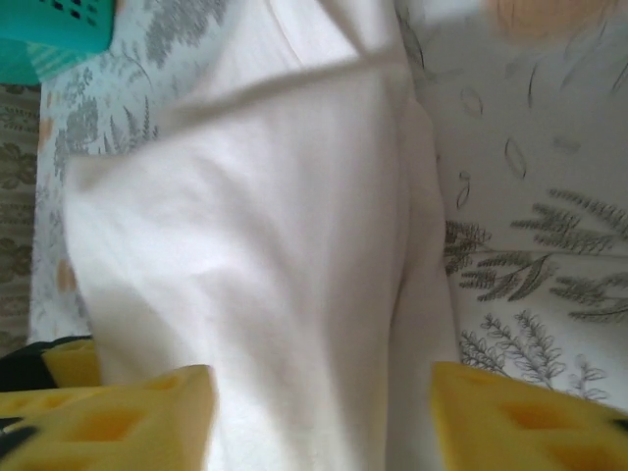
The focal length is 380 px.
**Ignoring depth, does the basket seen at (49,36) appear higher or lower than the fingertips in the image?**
Higher

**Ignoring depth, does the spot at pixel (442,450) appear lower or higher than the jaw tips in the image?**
Lower

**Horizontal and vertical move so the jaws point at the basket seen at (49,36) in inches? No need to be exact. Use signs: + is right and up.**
(-9, +3)

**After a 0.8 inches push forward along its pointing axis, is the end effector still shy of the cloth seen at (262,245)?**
Yes

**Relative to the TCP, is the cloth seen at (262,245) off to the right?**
No

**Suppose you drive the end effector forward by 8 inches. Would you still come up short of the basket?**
Yes

